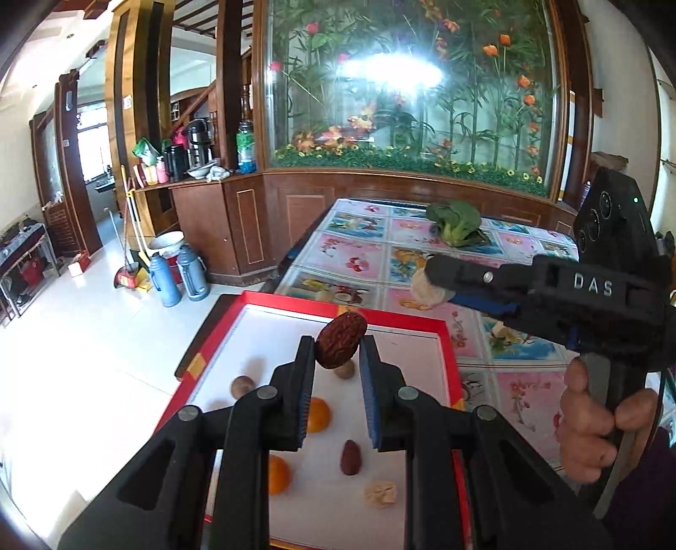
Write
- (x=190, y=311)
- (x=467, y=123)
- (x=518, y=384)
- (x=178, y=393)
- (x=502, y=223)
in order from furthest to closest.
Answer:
(x=190, y=311), (x=467, y=123), (x=502, y=223), (x=518, y=384), (x=178, y=393)

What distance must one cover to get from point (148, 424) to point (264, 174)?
138.7 centimetres

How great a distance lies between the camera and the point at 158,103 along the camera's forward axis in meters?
1.251

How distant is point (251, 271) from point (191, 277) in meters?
0.389

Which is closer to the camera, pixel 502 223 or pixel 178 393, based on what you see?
pixel 178 393

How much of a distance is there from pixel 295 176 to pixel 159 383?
1.270 m

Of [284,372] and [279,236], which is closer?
[284,372]

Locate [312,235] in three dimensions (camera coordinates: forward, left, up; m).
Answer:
(0.511, 0.045, 0.085)

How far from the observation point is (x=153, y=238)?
156.9 cm

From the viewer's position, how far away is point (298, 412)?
0.072 m

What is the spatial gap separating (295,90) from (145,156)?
105.0cm

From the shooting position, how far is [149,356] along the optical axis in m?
1.091

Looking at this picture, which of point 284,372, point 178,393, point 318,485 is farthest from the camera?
point 178,393

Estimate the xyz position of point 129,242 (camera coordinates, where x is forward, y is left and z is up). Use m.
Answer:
(1.611, 1.667, 0.297)

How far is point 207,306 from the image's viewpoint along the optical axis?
1441 mm

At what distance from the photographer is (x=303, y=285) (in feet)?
1.239

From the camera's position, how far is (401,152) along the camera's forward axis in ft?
4.029

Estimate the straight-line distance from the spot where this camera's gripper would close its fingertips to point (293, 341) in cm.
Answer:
16.2

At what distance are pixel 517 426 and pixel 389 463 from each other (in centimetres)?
14.3

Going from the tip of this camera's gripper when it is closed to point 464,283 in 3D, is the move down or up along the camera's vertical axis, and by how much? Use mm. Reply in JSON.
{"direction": "up", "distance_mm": 33}

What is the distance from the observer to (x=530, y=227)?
1.927ft

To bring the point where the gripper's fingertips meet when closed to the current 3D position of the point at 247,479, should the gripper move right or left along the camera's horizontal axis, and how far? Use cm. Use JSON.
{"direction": "left", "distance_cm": 1.9}

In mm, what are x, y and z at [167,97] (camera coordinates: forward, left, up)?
(1294, 1276, 1374)

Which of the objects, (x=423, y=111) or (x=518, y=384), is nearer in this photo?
(x=518, y=384)

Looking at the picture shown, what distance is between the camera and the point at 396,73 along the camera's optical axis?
38.83 inches

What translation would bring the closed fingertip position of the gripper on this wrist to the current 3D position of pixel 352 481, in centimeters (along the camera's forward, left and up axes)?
(2.6, -1.4, -12.2)

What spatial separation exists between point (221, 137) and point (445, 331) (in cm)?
149.9
